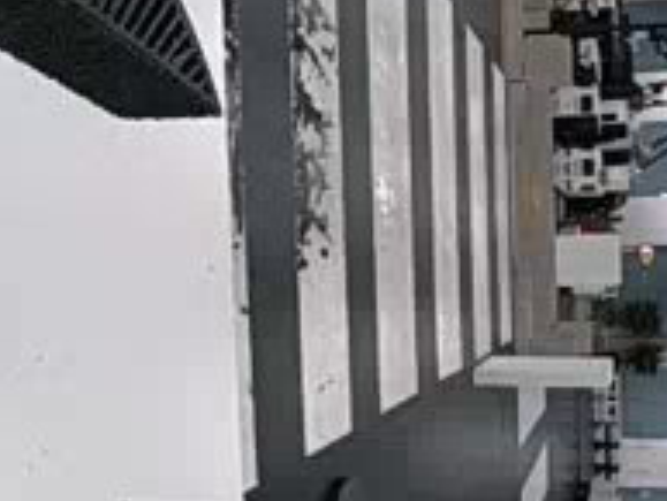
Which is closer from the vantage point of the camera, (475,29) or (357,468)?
(357,468)

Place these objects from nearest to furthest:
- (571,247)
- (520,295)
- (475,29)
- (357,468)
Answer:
(357,468), (475,29), (520,295), (571,247)

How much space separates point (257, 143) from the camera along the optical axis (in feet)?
7.626

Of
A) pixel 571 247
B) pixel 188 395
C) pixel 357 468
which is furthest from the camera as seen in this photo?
pixel 571 247

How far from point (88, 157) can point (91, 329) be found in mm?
109

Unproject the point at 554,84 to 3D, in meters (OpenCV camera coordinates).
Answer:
(1.991, -1.509, 6.653)

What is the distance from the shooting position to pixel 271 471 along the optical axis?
228.4 centimetres

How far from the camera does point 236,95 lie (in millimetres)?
2219

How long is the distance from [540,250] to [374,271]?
455.5 centimetres

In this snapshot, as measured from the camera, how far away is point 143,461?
0.544 metres

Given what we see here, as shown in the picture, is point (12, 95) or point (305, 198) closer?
point (12, 95)

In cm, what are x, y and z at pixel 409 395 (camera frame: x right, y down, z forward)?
(36.4, 69.4, 356.1)

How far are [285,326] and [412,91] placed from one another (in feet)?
5.962

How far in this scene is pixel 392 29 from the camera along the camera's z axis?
353.2 cm

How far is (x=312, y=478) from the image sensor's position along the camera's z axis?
2.550m

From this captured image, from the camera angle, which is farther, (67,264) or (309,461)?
(309,461)

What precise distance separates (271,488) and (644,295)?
10.642 m

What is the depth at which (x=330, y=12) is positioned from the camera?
113.21 inches

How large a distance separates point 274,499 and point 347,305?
85.1 centimetres

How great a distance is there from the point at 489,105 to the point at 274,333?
3845 millimetres

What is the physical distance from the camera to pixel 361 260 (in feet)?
10.031

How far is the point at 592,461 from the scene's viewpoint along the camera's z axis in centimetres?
1235.5

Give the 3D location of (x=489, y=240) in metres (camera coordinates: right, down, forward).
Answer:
(1.156, -0.081, 5.508)
